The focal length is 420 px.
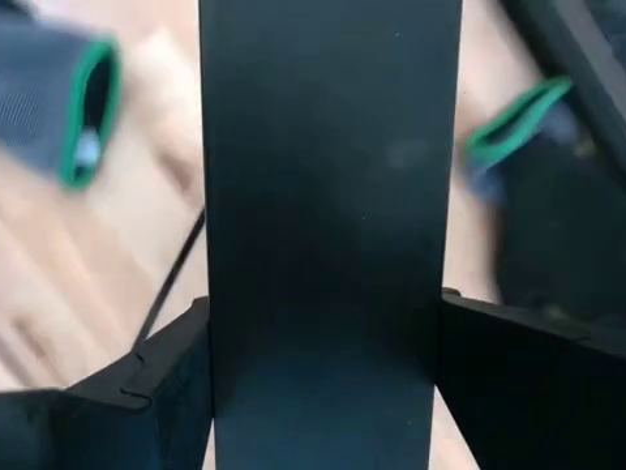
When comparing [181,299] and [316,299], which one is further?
[181,299]

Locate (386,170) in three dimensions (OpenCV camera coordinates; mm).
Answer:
(14, -13, 84)

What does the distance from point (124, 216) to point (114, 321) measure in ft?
0.192

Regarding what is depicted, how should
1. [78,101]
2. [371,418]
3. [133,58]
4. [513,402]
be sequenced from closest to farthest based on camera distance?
[513,402], [371,418], [78,101], [133,58]

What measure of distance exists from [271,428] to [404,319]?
1.46 inches

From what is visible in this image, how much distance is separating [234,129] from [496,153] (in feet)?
0.676

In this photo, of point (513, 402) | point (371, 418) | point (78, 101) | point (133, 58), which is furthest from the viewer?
point (133, 58)

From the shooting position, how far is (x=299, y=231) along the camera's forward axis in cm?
8.4

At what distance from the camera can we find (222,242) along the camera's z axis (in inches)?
3.28

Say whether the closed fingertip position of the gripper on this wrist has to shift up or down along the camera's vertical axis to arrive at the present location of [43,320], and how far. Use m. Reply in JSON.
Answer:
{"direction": "down", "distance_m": 0.027}

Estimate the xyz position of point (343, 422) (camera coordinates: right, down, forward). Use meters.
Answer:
(0.006, 0.041, 0.092)

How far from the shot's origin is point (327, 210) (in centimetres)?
8.4

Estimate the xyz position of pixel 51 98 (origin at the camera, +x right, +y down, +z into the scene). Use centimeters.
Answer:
(-12.7, -6.6, 19.5)

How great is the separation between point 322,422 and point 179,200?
0.558 ft

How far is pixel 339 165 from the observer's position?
0.083 meters

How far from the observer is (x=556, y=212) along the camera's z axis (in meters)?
0.263

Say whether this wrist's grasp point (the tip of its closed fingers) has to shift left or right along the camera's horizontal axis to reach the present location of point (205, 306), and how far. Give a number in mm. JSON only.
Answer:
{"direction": "left", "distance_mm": 26}

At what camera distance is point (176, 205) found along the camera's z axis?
231mm

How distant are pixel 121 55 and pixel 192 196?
0.282 feet

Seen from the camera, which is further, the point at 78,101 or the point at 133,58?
the point at 133,58

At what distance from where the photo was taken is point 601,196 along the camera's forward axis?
0.875ft

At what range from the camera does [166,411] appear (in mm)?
59

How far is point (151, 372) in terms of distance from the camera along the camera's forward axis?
6.2 cm

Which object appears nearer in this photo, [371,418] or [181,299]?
[371,418]

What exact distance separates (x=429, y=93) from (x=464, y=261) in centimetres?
20.3

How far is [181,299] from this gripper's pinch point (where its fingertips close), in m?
0.145

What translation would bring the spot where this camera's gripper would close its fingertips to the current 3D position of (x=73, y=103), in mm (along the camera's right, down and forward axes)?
(-115, -81, 81)
